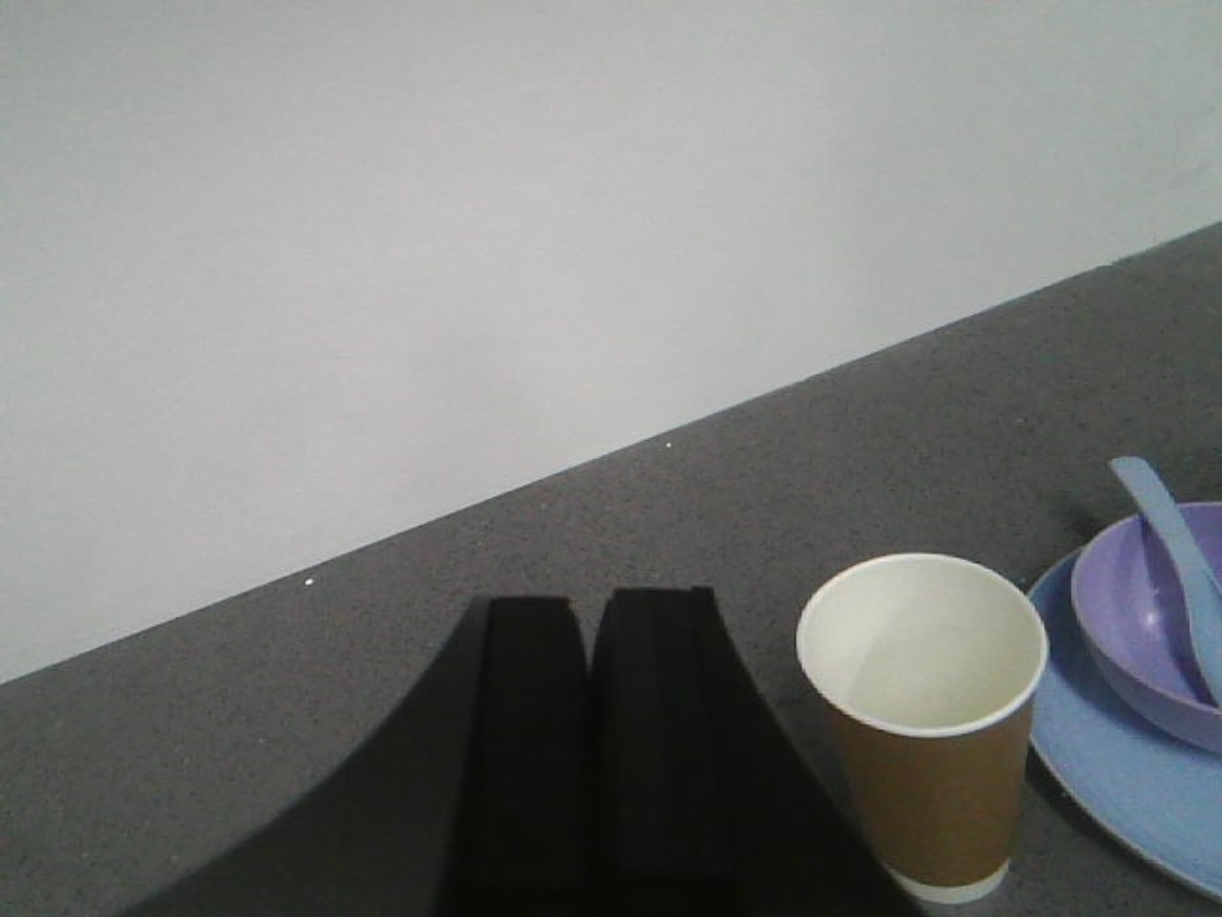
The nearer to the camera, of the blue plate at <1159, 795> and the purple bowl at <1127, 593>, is the blue plate.
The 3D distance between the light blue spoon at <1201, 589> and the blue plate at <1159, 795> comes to 10 centimeters.
